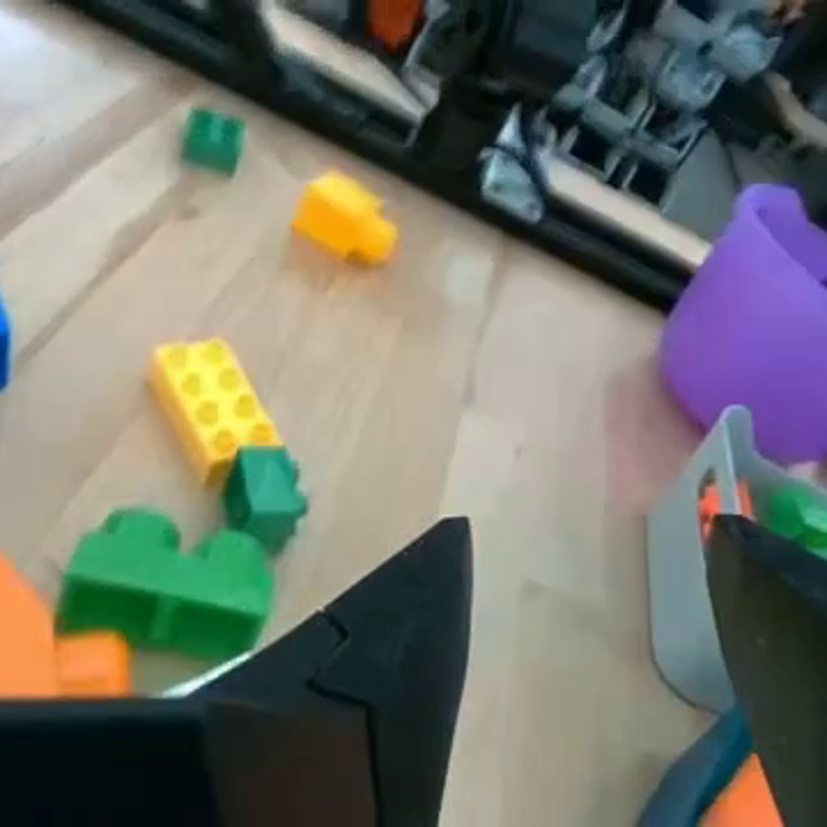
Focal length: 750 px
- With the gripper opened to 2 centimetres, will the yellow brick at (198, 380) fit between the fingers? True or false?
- false
